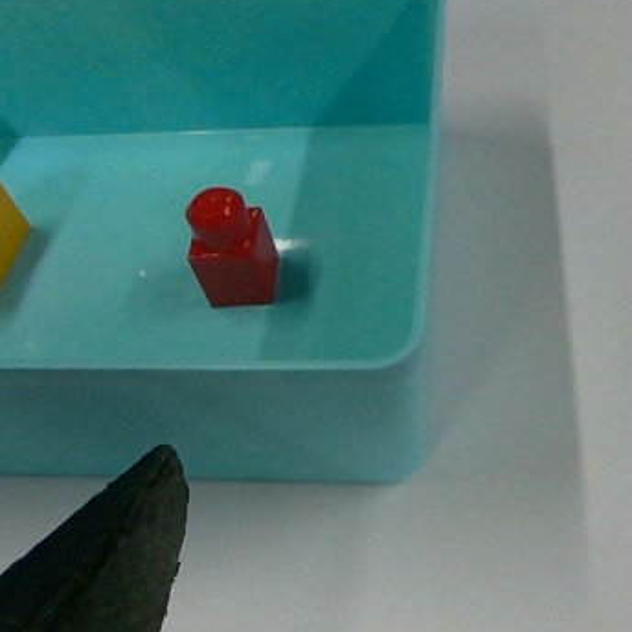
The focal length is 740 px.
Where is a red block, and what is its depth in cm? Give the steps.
Position in the image: (230, 252)
Edge pixels: (189, 248), (274, 245)
Apparent size = sqrt((274 - 189)^2 + (248 - 245)^2) = 85 px
True size: about 3.8 cm
Depth = focal length * true size / apparent size = 740 * 3.8 / 85 = 33.1 cm
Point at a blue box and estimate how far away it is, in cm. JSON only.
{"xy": [377, 392], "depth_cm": 22.7}
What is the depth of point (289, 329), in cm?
33.9
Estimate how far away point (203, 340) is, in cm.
33.9
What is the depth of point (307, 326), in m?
0.34
